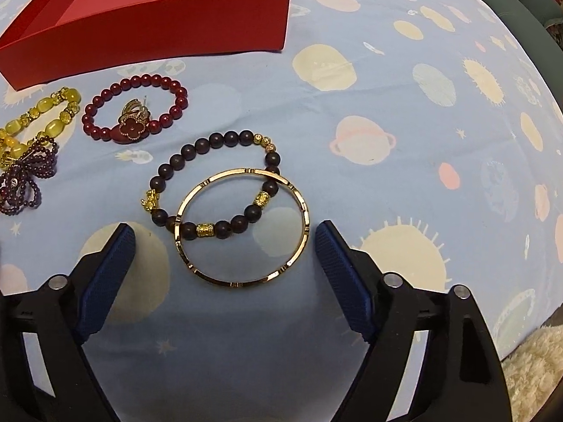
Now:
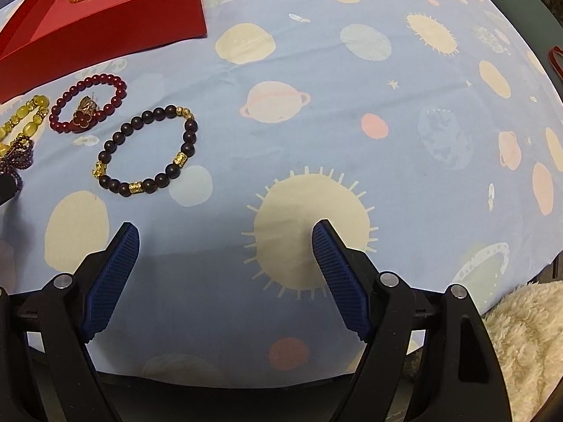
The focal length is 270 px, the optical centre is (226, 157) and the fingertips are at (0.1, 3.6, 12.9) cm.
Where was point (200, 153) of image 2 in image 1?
[284, 193]
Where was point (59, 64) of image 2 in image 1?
[95, 55]
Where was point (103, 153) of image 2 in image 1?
[157, 179]
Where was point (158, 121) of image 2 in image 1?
[229, 147]
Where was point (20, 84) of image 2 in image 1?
[43, 71]
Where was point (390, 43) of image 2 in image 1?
[454, 89]
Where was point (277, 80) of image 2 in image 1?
[364, 116]
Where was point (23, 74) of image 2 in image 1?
[48, 60]
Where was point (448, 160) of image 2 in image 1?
[502, 212]
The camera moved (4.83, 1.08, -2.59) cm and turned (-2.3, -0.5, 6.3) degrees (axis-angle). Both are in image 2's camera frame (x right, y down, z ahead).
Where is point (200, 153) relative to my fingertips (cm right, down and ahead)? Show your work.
Match in image 1: (284, 193)
Lens distortion: small
Corrected for the turn = (284, 193) rotated by (2.3, 0.5, -6.3) degrees = (289, 175)
Parallax in x = 289 - 200 = 89 px
Pixels from centre = 289 - 226 = 63 px
Depth = (focal length × move right - pixels from centre × move ahead) / parallax = (270 × 4.83 - 63 × (-2.59)) / 89 = (1304.1 - (-163.17)) / 89 = 1467.27 / 89 = 16.5 cm
Right of the camera = (x - centre x) × depth / focal length = (200 - 226) × 16.5 / 270 = -1.6 cm
Down from the camera = (y - centre y) × depth / focal length = (153 - 157) × 16.5 / 270 = -0.2 cm
From the fingertips = (right, down, depth) - fingertips = (-1.6, -0.2, 16.5) - (0.1, 3.6, 12.9) = (-1.7, -3.8, 3.6) cm
Would the fingertips close on that exact spot? no
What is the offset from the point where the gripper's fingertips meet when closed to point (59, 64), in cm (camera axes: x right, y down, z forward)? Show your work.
Match in image 1: (95, 55)
Lens distortion: too large to triangulate
Depth by eye ≈ 19.5 cm
Right of the camera ≈ -14.8 cm
Down from the camera ≈ -8.3 cm
From the fingertips = (right, down, depth) - fingertips = (-14.8, -8.3, 19.5) - (0.1, 3.6, 12.9) = (-14.9, -11.9, 6.6) cm
Would the fingertips close on that exact spot? no
